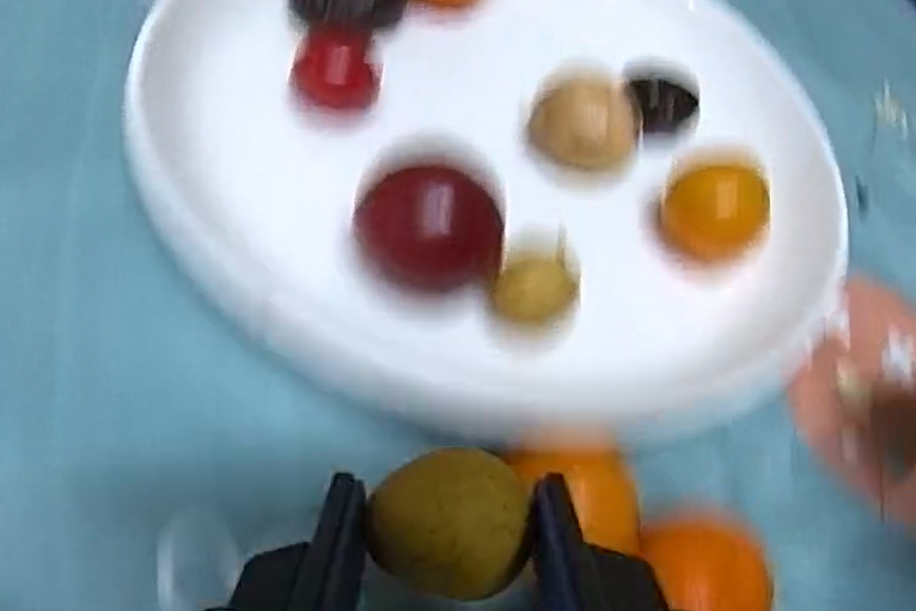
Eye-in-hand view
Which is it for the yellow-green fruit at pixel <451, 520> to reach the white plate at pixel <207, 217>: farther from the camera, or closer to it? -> farther
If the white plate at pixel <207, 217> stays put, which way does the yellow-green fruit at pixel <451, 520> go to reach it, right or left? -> left
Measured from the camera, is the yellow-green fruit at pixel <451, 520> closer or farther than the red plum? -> closer
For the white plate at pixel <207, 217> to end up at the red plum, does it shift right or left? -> right
